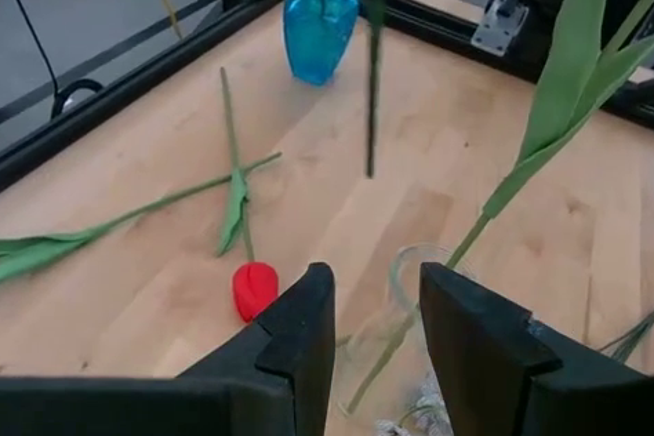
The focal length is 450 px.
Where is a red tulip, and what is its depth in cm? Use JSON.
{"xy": [254, 280], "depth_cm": 33.1}
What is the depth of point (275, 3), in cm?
66.3
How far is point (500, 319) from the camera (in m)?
0.074
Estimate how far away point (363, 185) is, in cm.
45.1
